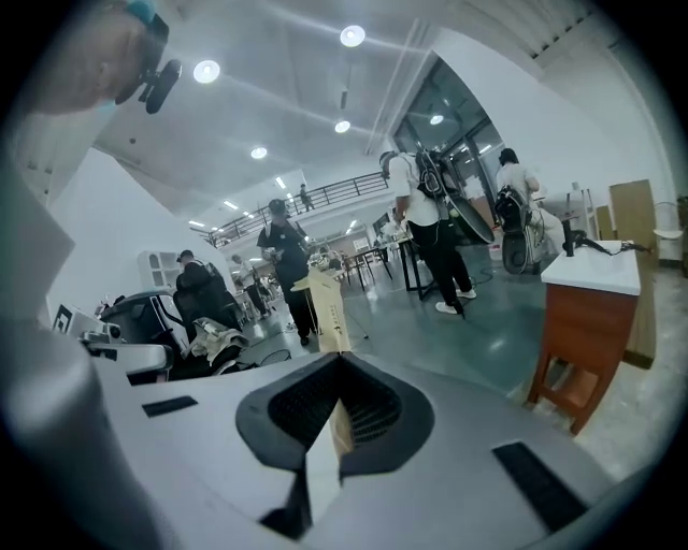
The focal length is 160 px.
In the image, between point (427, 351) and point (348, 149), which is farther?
point (348, 149)

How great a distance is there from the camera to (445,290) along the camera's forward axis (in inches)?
50.39

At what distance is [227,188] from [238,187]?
1.445 ft

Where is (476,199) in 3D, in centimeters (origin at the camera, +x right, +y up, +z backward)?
(312.6, 168.1, -293.6)

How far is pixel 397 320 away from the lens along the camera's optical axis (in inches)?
62.11

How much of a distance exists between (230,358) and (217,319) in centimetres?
45.2

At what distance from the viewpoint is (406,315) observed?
5.298 ft

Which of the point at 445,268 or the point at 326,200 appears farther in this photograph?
the point at 326,200

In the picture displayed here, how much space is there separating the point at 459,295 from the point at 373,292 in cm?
150.3

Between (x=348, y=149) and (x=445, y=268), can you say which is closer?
(x=445, y=268)

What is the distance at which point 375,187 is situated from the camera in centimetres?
591.3

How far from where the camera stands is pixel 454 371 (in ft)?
2.403

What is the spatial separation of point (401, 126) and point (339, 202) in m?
3.470

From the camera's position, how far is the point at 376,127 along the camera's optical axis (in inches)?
166.85

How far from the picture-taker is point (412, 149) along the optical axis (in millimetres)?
4235

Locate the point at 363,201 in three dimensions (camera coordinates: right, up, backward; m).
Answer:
(0.834, 2.720, -5.953)

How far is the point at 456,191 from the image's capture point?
39.97 inches
